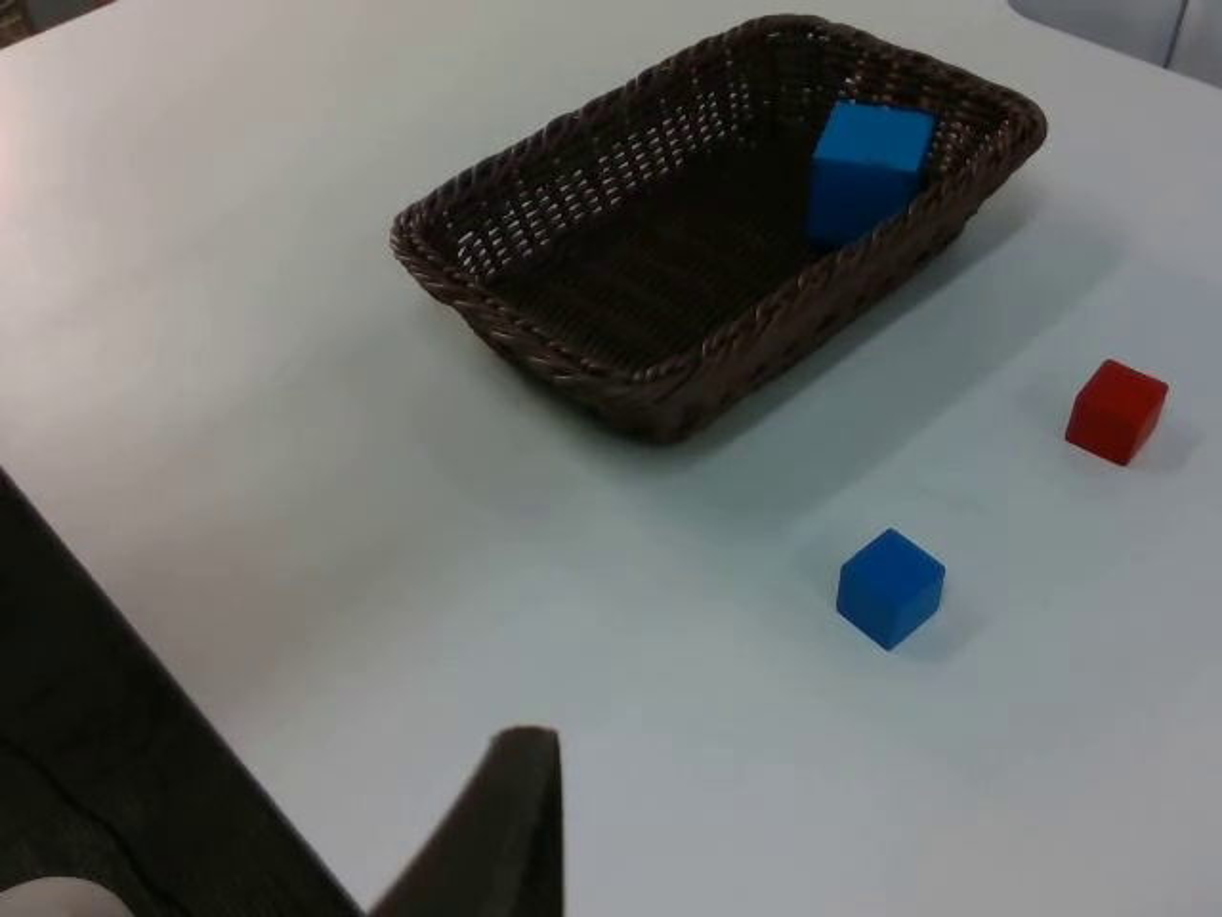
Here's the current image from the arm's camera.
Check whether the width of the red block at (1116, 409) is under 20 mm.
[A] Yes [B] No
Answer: B
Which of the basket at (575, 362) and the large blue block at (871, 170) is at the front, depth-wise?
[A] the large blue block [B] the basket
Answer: B
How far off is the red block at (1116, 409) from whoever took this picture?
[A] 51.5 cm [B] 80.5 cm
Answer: A
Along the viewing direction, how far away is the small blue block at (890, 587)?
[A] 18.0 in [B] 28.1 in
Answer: A
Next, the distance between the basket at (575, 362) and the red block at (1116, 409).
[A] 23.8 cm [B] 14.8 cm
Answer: A
